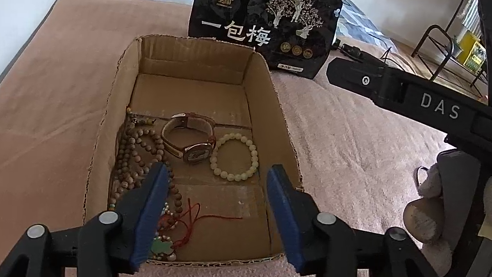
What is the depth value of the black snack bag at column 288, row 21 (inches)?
It's about 14.8 in away.
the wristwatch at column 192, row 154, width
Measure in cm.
Somewhere near 6.1 cm.
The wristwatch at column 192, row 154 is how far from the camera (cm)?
Approximately 25.6 cm.
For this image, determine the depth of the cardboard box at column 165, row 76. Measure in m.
The camera is 0.348 m from the cardboard box at column 165, row 76.
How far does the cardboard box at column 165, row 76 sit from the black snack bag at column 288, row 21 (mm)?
My estimate is 210 mm.
